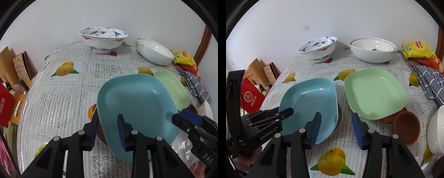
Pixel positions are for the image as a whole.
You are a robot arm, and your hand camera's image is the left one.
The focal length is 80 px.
The blue-and-white crane bowl at pixel (103,40) and the table at pixel (61,96) sit about 18.8 cm from each other.
The direct distance between the point at (137,103) and the point at (124,125) works out to 7.4 cm.
The straight-line distance between the point at (145,127) and the point at (109,44) is 24.2 cm.
